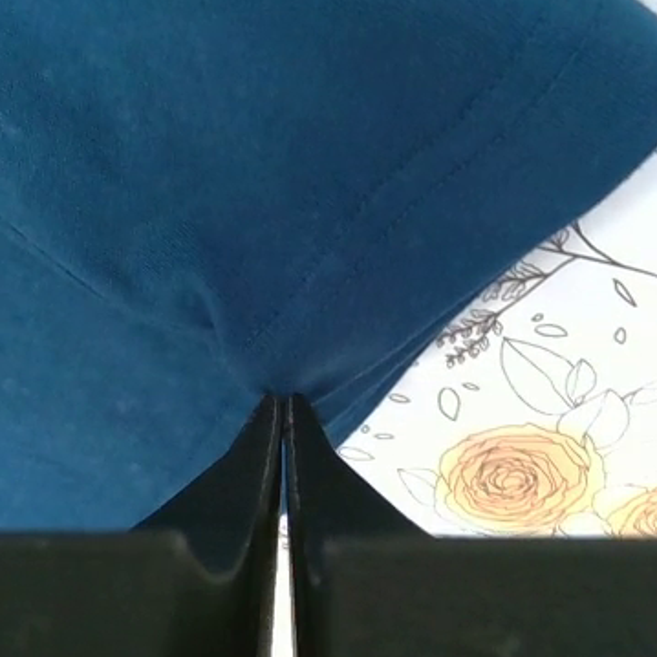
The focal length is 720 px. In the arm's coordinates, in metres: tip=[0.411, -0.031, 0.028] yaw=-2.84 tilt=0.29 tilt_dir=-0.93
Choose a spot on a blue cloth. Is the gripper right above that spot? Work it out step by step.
Blue cloth: at (88, 160)
Spot straight below the gripper: (290, 363)
Error right in the image ~ -0.035 m
Error up in the image ~ 0.051 m
Image right, in the arm's axes = (cos(yaw), sin(yaw)) = (cos(-2.84), sin(-2.84)) = (-0.955, -0.297)
Image up, in the arm's axes = (-sin(yaw), cos(yaw)) = (0.297, -0.955)
Move = error right * image right + error up * image up = -0.035 * (-0.955, -0.297) + 0.051 * (0.297, -0.955) = (0.049, -0.038) m
New position = tip + move = (0.411, -0.031) + (0.049, -0.038) = (0.460, -0.069) m
Distance to move = sqrt(0.049**2 + (-0.038)**2) = 0.062 m
Lined up (within 0.02 m)? 0.062 >= 0.02, so no
